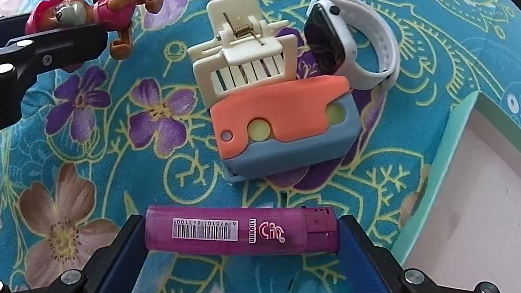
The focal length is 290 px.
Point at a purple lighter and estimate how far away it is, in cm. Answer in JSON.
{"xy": [195, 230], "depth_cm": 10.9}
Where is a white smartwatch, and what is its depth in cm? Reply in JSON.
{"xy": [332, 45], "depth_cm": 13.0}
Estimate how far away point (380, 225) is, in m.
0.127
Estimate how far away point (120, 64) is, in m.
0.154
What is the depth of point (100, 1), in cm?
12.3
